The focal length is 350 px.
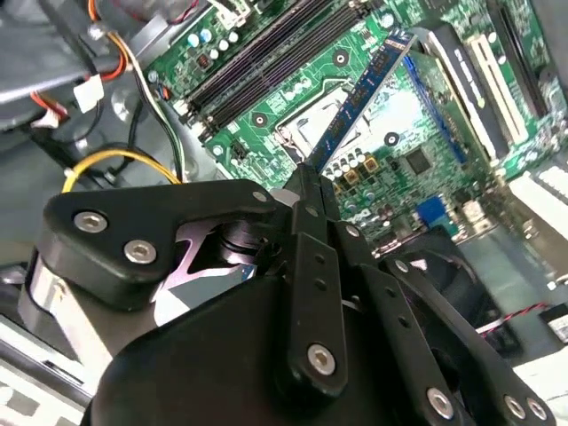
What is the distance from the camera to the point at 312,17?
237 millimetres

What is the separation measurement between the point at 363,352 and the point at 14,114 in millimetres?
235

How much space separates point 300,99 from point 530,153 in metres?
0.19

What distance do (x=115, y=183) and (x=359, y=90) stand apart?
24.1cm

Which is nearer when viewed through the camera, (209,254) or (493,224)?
(209,254)

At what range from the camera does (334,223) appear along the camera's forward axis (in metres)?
0.13

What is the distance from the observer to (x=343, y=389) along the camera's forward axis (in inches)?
2.42

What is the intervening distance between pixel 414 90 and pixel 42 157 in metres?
0.30

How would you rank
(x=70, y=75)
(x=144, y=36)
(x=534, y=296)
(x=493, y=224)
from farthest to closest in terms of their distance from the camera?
1. (x=493, y=224)
2. (x=144, y=36)
3. (x=534, y=296)
4. (x=70, y=75)

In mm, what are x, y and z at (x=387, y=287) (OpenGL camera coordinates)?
(29, -21, -97)

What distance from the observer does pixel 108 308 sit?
0.07 m

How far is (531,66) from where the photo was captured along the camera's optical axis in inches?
9.77

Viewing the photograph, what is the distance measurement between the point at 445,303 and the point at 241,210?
0.238 ft

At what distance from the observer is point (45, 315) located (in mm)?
81

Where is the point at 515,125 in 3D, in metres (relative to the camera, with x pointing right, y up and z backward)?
(0.172, 0.063, -0.258)

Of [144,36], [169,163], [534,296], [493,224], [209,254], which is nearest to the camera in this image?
[209,254]

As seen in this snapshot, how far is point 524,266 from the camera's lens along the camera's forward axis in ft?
0.75

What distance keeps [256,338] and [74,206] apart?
4.9 cm

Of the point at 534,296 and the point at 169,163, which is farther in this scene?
the point at 169,163

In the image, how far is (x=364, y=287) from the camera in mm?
96

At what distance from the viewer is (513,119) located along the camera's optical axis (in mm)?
257

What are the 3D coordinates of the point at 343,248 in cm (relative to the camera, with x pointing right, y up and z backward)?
(2.0, -1.3, -11.8)

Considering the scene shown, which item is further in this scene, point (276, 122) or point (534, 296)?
point (276, 122)
